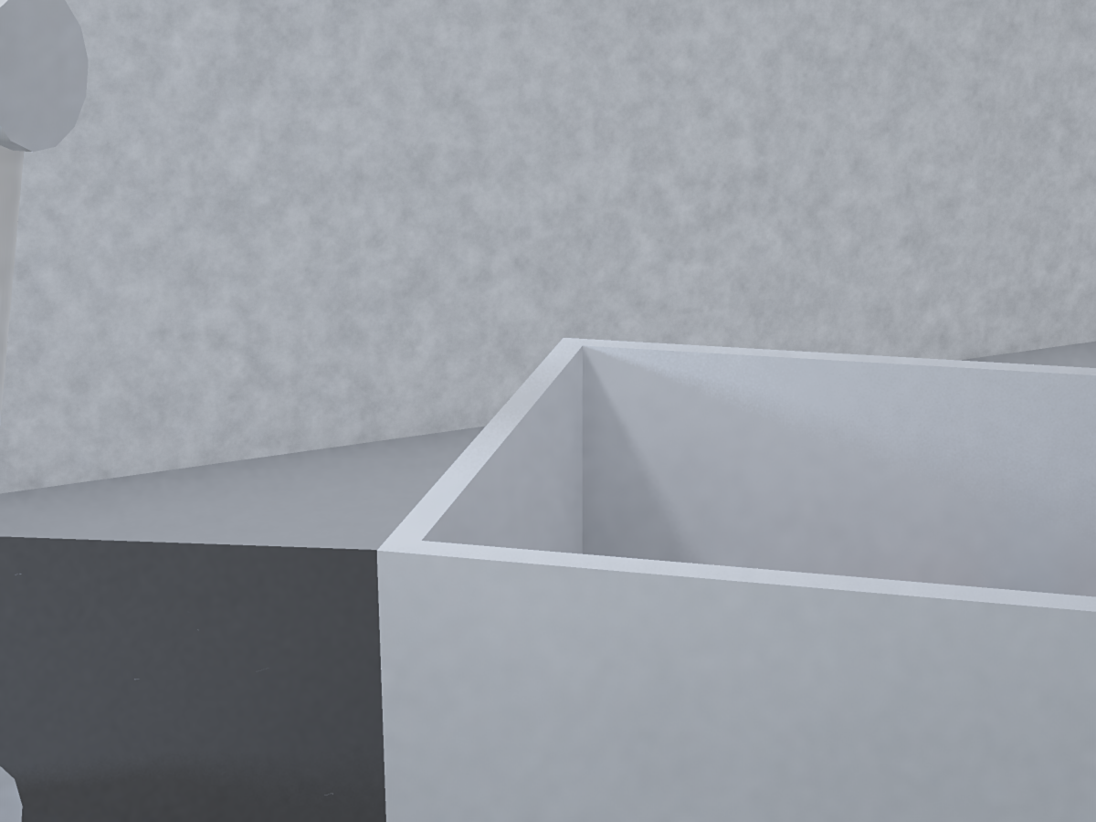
Prompt: How far back is the point at [375, 796] relative to the point at [682, 816], as seen by the camera?
Response: 0.271 metres

Prompt: Which is closer: the point at [92, 73], the point at [457, 792]?
Response: The point at [457, 792]

Prompt: Is the camera more than 2.7 metres away from the point at [810, 45]?
Response: Yes

Prompt: How far is the point at [810, 45] located from the point at [517, 237]?
Response: 0.896 metres

Prompt: Is the point at [378, 796] or the point at [517, 237] the nearer one?
Response: The point at [378, 796]

Prompt: How far is it from the point at [92, 73] over to the point at [682, 816]?
Response: 3.537 metres

Prompt: Between the point at [378, 796] and the point at [457, 792], what's the distance?
Response: 0.262 metres

